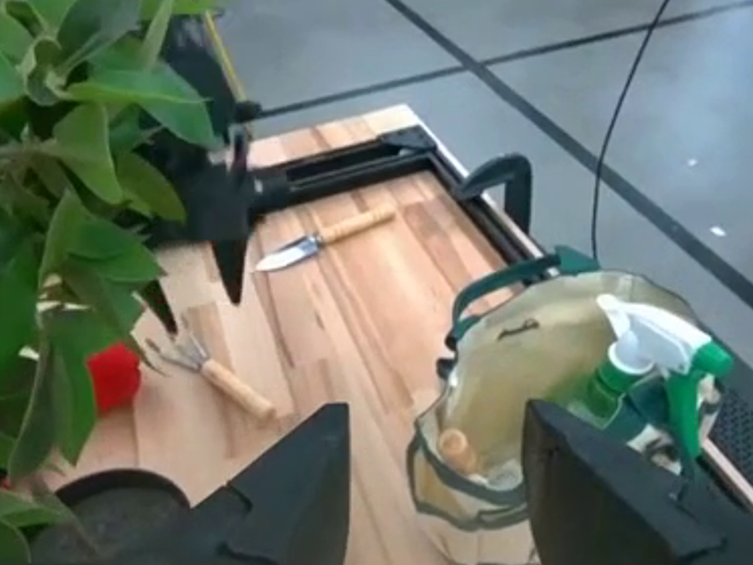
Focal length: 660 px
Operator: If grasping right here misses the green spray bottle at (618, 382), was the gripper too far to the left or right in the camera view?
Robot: left
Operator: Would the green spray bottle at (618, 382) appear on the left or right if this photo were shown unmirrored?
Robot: right
